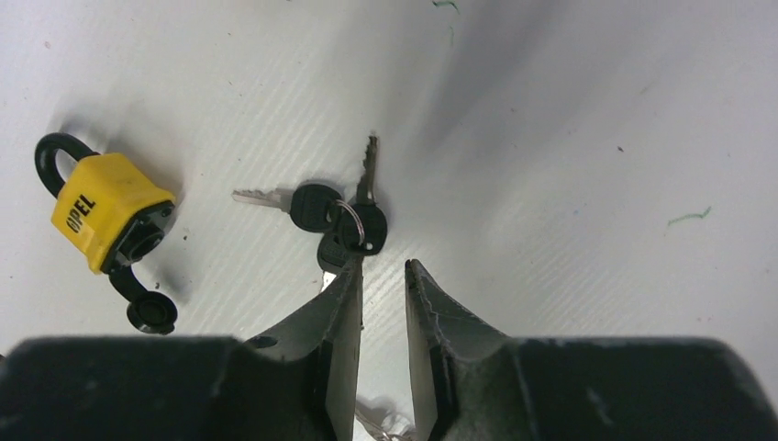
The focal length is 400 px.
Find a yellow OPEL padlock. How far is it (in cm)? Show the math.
Location: (112, 209)
Edge pixels: (83, 253), (163, 190)
Size in pixels = √((163 - 83)² + (253 - 190)²) = 102 px
Real size ≈ 4.6 cm
Distance from the camera = focal length × real size / size in pixels = 400 × 4.6 / 102 = 18.0 cm
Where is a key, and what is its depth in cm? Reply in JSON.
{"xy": [309, 206], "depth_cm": 18.3}
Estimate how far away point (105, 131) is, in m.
0.189
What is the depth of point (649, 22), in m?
0.150
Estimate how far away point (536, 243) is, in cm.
18.0
